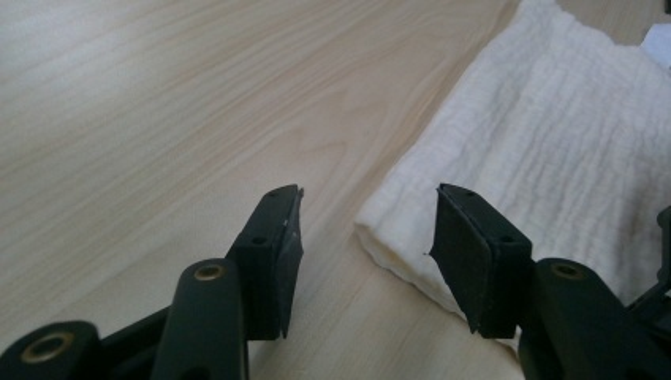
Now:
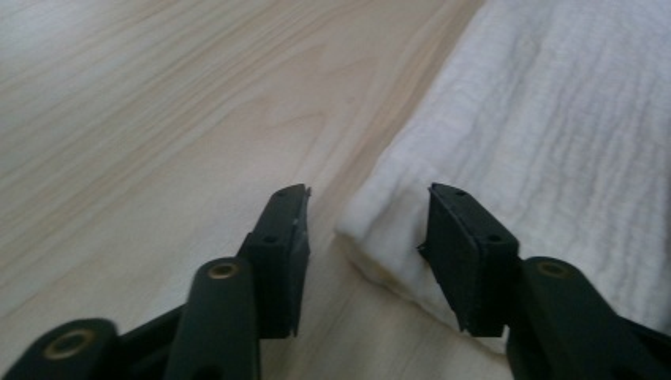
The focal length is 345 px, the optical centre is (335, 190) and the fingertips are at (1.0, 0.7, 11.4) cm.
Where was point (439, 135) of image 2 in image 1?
[435, 157]
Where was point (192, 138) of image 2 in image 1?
[245, 157]
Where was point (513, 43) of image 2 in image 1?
[496, 91]
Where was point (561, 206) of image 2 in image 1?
[532, 218]
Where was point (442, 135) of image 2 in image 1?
[437, 157]
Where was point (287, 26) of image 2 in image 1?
[318, 75]
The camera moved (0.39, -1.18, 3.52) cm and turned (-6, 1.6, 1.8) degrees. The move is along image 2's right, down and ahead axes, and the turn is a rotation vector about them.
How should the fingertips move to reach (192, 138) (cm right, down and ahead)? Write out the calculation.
In image 1: (245, 157)
Lens distortion: small
Without the rotation = (245, 157) rotated by (6, -1.6, -1.8) degrees = (232, 123)
Parallax in x = 232 - 192 = 40 px
Pixels from centre = 232 - 335 = -103 px
Depth = (focal length * move right - pixels from centre * move ahead) / parallax = (345 * 0.39 - (-103) * 3.52) / 40 = (134.55 - (-362.56)) / 40 = 497.11 / 40 = 12.4 cm
Right of the camera = (x - centre x) * depth / focal length = (192 - 335) * 12.4 / 345 = -5.1 cm
Down from the camera = (y - centre y) * depth / focal length = (138 - 190) * 12.4 / 345 = -1.9 cm
Offset = (right, down, depth) - fingertips = (-5.1, -1.9, 12.4) - (1.0, 0.7, 11.4) = (-6.1, -2.6, 1.0) cm
Between the fingers? no
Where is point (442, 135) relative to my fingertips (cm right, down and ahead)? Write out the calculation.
In image 1: (437, 157)
Lens distortion: small, but the point shifts too little to triangulate reliably
Depth ≈ 12.9 cm
Right of the camera = (x - centre x) * depth / focal length = (442 - 335) * 12.9 / 345 = 4.0 cm
Down from the camera = (y - centre y) * depth / focal length = (135 - 190) * 12.9 / 345 = -2.1 cm
Offset = (right, down, depth) - fingertips = (4.0, -2.1, 12.9) - (1.0, 0.7, 11.4) = (3.0, -2.8, 1.5) cm
Between the fingers? no
